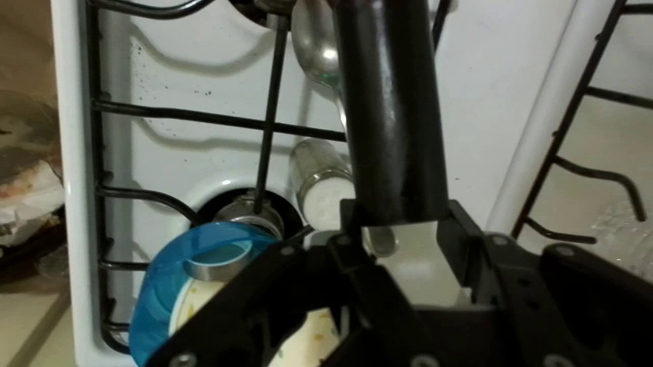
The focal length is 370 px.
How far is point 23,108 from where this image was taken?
15.74 inches

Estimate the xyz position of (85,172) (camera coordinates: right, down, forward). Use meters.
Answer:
(-0.172, -0.009, 0.264)

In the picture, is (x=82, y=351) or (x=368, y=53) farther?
(x=82, y=351)

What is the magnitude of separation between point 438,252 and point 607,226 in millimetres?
161

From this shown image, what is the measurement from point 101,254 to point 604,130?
429 millimetres

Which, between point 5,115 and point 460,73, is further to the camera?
point 5,115

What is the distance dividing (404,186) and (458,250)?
32mm

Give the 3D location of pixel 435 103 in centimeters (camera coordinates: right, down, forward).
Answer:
(4.1, -3.2, 14.6)

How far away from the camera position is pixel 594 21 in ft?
0.927

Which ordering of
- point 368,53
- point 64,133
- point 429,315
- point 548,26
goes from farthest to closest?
point 548,26 → point 64,133 → point 368,53 → point 429,315

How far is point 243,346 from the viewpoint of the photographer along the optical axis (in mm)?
83

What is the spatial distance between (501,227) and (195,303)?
10.74 inches

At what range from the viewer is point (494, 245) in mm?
123

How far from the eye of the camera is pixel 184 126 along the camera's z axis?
289mm

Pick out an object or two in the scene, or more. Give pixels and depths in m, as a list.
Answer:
- white-lidded jar (325, 197): 0.235 m
- spoon (316, 48): 0.262 m
- stove grate (269, 125): 0.249 m
- blue bowl (153, 291): 0.228 m

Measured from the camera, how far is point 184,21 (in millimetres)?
261

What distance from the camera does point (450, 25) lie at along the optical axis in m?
0.280

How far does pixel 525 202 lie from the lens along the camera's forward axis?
1.102 feet
